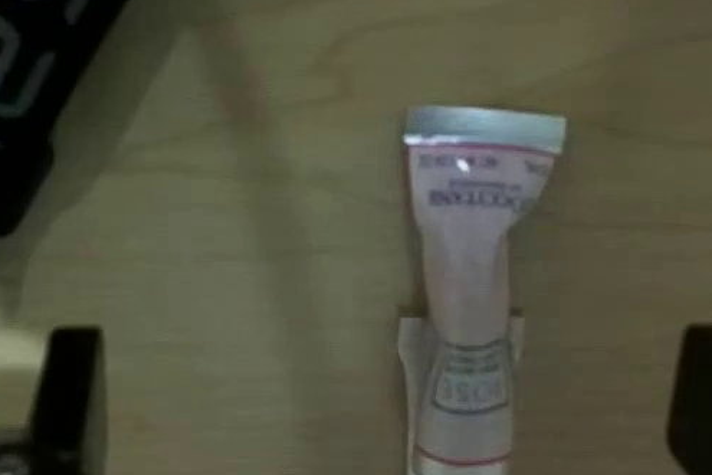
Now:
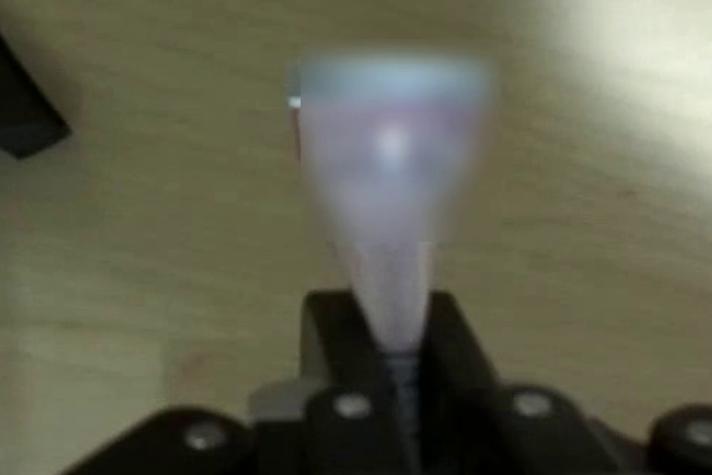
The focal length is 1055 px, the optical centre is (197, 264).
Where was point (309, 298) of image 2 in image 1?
moved
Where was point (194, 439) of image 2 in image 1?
on the gripper
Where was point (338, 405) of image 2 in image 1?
on the gripper
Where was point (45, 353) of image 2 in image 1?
[393, 13]
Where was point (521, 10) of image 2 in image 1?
out of view
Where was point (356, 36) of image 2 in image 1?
out of view
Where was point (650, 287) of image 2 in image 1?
out of view
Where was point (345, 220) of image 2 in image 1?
out of view
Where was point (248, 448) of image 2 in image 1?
on the gripper
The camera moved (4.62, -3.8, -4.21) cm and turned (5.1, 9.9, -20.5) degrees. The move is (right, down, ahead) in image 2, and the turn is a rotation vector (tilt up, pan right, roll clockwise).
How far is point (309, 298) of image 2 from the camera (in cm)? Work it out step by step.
In image 1: it moved, so can't triangulate
Depth ≈ 16.3 cm
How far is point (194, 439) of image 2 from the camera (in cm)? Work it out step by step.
In image 1: it moves with the camera, so can't triangulate
Depth ≈ 11.9 cm
